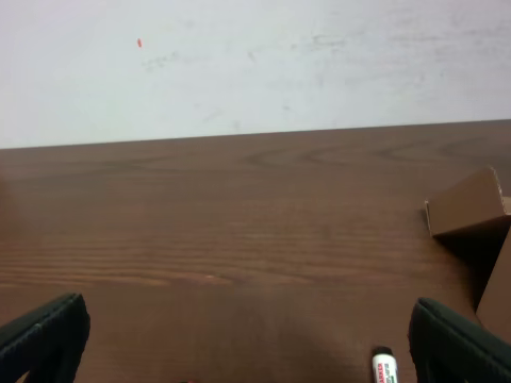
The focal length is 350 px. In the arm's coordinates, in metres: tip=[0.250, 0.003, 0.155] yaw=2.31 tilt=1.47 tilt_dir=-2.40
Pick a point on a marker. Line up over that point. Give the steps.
Marker: at (383, 356)
Spot straight below the gripper: below the image
Gap right in the image ≈ 0.084 m
Gap up in the image ≈ 0.080 m
Image right, in the arm's axes = (cos(yaw), sin(yaw)) = (cos(2.31), sin(2.31)) = (-0.674, 0.739)
Image up, in the arm's axes = (-sin(yaw), cos(yaw)) = (-0.739, -0.674)
Move = gap right × image right + gap up × image up = 0.084 × (-0.674, 0.739) + 0.080 × (-0.739, -0.674) = (-0.116, 0.008) m
Goal = tip + move = (0.250, 0.003) + (-0.116, 0.008) = (0.134, 0.011) m
Length of the move = √((-0.116)² + 0.008²) = 0.116 m
Lined up before moving (within 0.02 m)? 0.116 ≥ 0.02, so no
